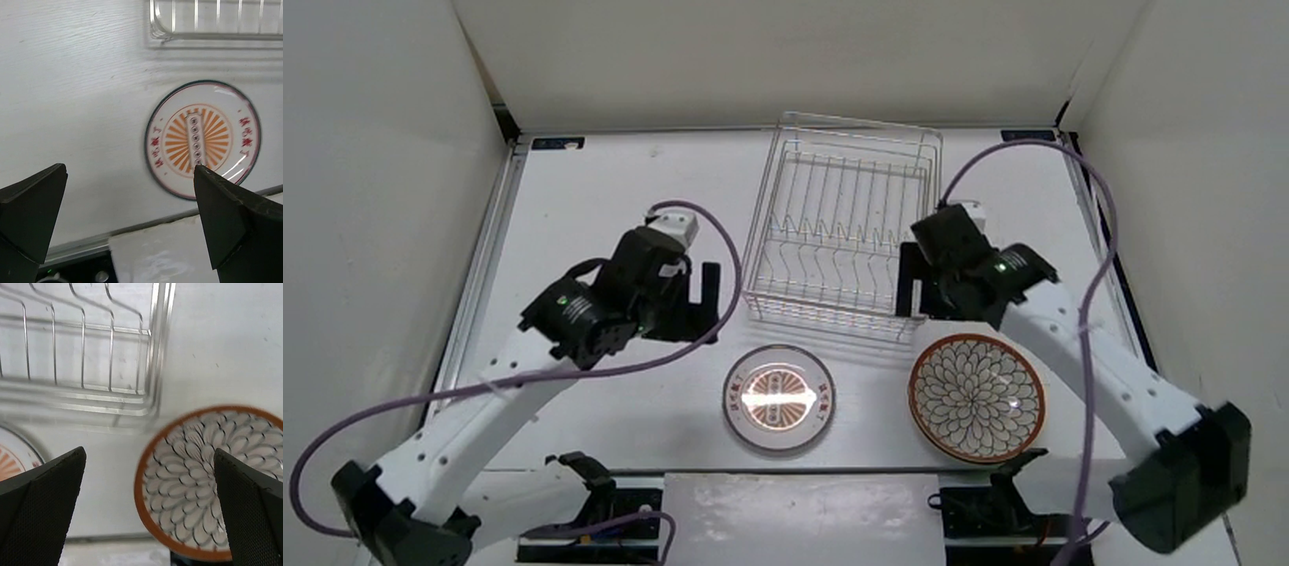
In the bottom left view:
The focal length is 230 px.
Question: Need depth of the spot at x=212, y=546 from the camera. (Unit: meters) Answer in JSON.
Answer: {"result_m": 0.295}

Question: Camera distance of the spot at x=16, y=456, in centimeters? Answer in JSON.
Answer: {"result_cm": 31.9}

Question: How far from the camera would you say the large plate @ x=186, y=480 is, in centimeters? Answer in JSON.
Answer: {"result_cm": 28.7}

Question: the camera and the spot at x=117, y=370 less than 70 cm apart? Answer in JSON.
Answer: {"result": true}

